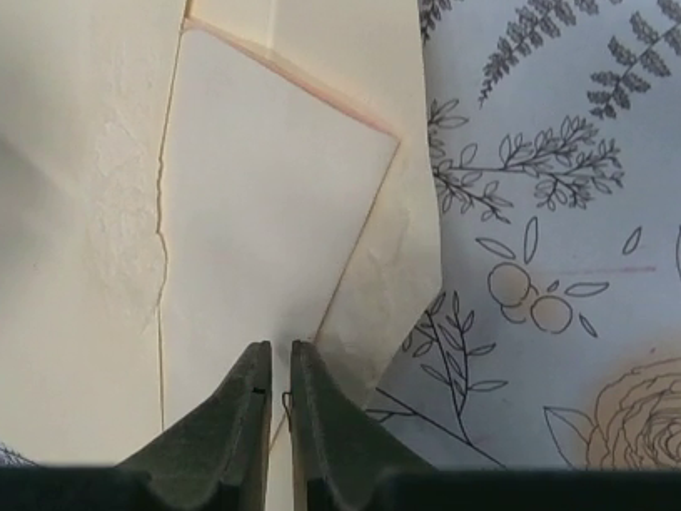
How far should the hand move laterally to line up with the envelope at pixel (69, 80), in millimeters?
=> Left by 62mm
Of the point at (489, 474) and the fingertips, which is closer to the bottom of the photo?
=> The point at (489, 474)
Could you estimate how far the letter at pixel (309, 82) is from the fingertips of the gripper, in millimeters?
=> About 63mm
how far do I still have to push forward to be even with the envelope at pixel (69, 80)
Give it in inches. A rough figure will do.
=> About 3in
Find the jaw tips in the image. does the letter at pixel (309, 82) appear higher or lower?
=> Higher
